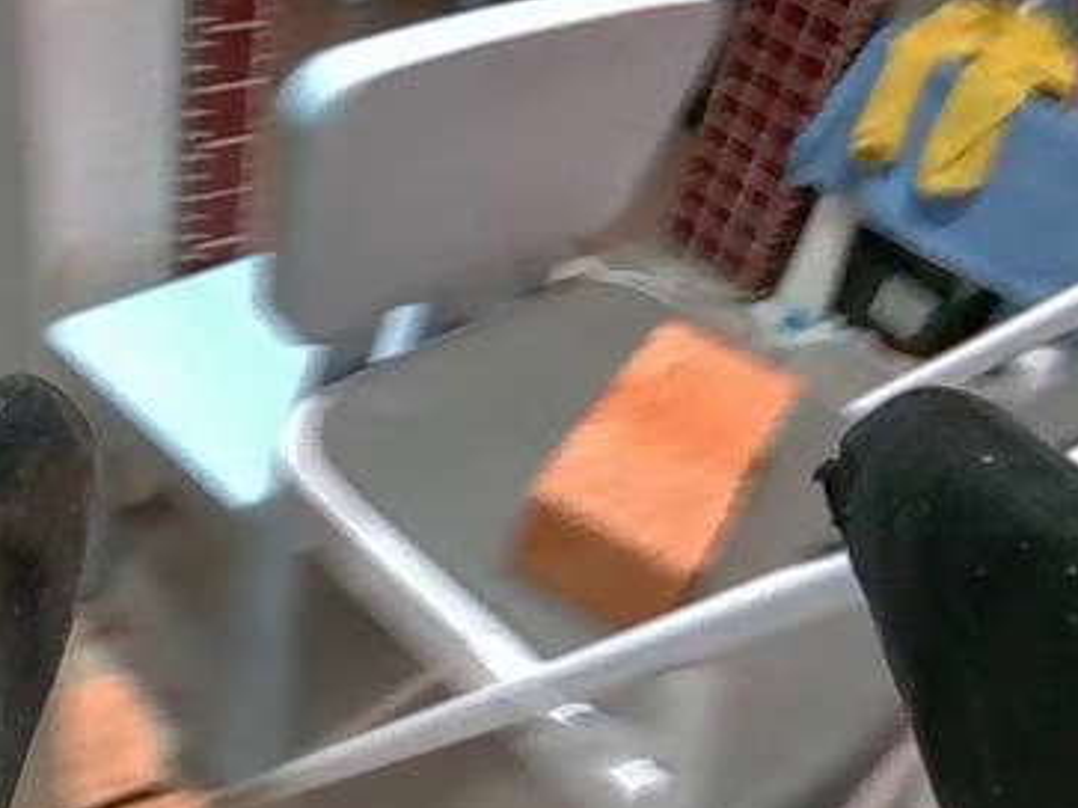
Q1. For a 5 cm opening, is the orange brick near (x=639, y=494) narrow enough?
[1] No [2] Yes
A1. 1

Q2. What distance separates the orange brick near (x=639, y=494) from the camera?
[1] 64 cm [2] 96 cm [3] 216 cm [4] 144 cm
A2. 1

